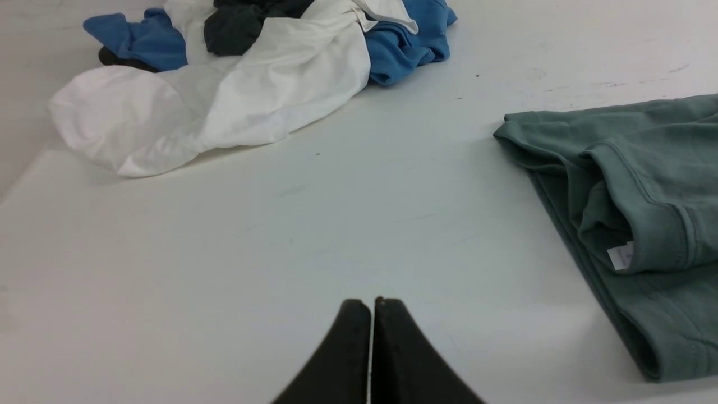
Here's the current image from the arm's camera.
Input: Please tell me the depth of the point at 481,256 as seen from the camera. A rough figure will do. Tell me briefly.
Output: 31 cm.
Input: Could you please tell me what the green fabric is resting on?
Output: The green fabric is resting on a white surface.
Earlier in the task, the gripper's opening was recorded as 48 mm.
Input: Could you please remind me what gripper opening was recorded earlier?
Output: The gripper opening recorded earlier was 48 mm.
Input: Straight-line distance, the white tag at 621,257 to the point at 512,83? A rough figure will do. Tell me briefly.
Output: Around 24 cm.
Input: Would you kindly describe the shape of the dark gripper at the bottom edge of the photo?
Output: The dark gripper tapers upward to two narrow tips with a thin gap between them.
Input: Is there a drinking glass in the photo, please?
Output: No, there is no drinking glass in the photo.
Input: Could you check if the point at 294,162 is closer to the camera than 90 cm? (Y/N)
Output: Y
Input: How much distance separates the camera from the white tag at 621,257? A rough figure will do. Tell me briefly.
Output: Estimated at 27 cm.
